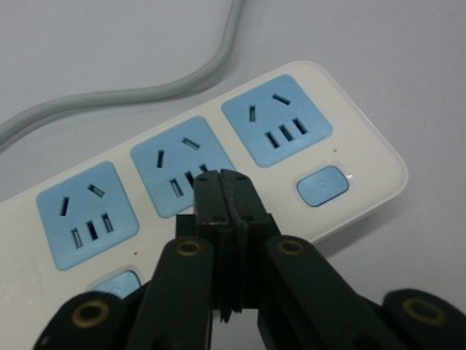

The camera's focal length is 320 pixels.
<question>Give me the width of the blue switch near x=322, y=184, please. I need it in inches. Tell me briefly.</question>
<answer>A gripper closing on the blue switch near x=322, y=184 needs an opening of about 0.4 in.</answer>
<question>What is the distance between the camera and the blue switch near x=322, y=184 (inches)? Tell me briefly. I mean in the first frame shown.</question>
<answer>Looking through the camera, the blue switch near x=322, y=184 is about 4.6 in away.</answer>
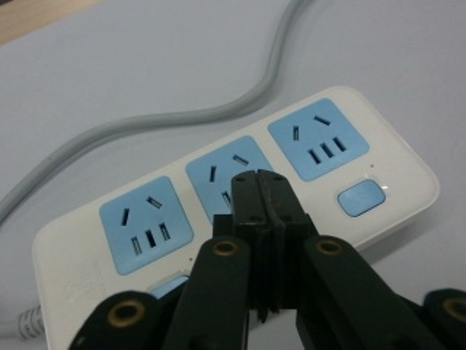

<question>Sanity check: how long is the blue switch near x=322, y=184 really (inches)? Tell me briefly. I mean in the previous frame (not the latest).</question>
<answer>A ruler laid along the blue switch near x=322, y=184 would read about 0.7 in.</answer>
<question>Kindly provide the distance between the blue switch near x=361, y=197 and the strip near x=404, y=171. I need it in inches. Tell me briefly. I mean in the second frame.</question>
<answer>Between the blue switch near x=361, y=197 and the strip near x=404, y=171, the distance is 0.9 in.</answer>
